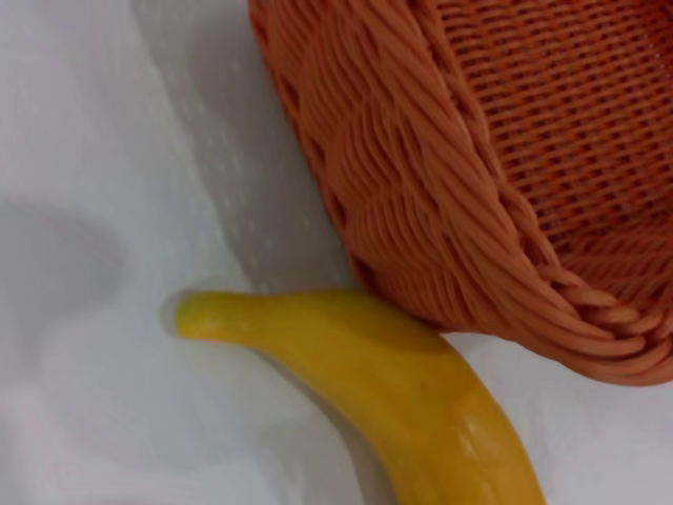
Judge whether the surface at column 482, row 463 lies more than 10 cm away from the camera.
Yes

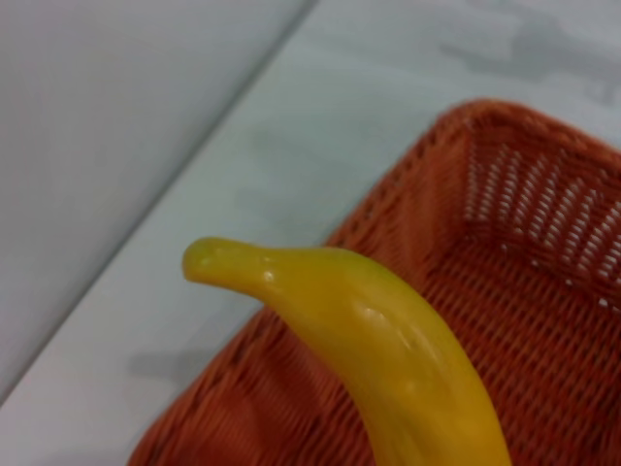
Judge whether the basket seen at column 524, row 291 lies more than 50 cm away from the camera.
No

